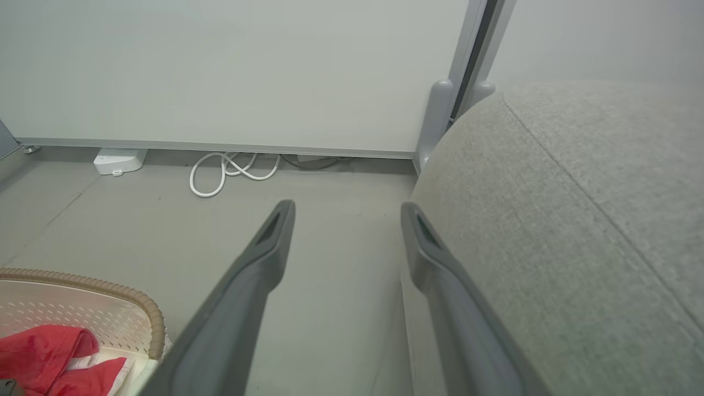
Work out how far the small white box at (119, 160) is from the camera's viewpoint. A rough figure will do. 24 inches
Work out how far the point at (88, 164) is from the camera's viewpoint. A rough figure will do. 25 inches
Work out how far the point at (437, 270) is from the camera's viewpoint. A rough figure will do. 3 inches
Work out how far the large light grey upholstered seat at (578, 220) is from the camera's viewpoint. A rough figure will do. 5 inches
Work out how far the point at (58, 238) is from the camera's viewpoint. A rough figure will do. 19 inches
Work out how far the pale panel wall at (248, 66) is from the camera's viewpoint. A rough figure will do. 19 inches
